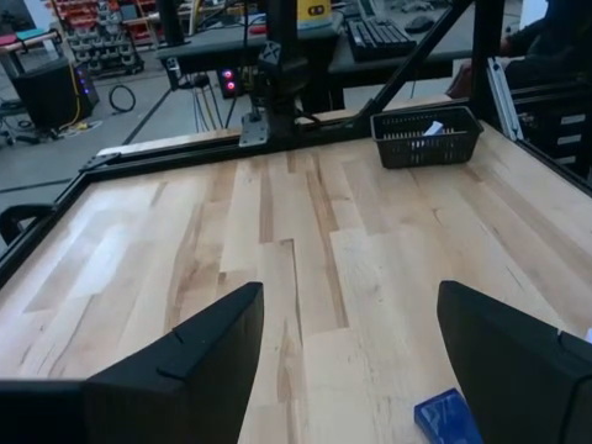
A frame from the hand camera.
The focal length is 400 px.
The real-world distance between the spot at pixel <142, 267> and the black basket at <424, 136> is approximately 413 millimeters.
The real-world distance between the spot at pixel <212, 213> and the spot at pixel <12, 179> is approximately 3484 millimeters.
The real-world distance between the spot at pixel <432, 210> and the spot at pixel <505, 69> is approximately 383 millimeters.
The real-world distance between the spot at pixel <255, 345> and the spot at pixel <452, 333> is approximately 48 millimeters.
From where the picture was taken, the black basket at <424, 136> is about 558 millimeters away.
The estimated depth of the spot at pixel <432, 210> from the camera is 489 millimeters.
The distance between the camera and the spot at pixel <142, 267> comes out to 489 millimeters.
